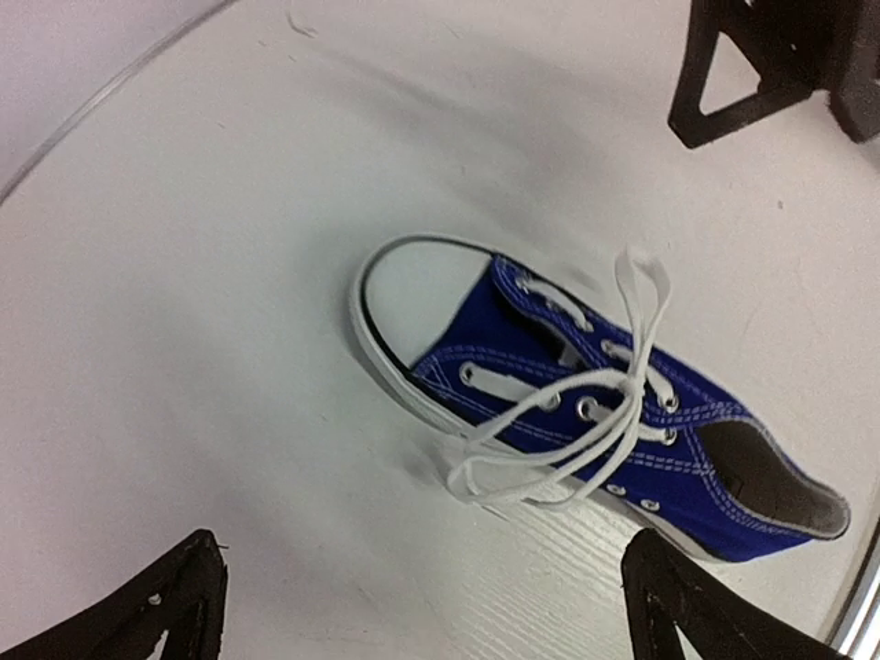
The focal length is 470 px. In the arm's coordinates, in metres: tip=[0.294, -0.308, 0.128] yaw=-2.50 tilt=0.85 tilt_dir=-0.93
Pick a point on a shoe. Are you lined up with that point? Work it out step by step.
Shoe: pixel (481, 344)
Spot straight below the gripper: (429, 532)
Error right in the image ≈ 0.021 m
Error up in the image ≈ 0.079 m
Image right, in the arm's axes = (cos(yaw), sin(yaw)) = (cos(-2.50), sin(-2.50)) = (-0.801, -0.598)
Image up, in the arm's axes = (-sin(yaw), cos(yaw)) = (0.598, -0.801)
Move = error right · image right + error up · image up = 0.021 · (-0.801, -0.598) + 0.079 · (0.598, -0.801) = (0.030, -0.076) m
Goal = tip + move = (0.294, -0.308) + (0.030, -0.076) = (0.324, -0.384) m
Distance to move = √(0.030² + (-0.076)²) = 0.082 m
Lined up (within 0.02 m)? 0.082 ≥ 0.02, so no
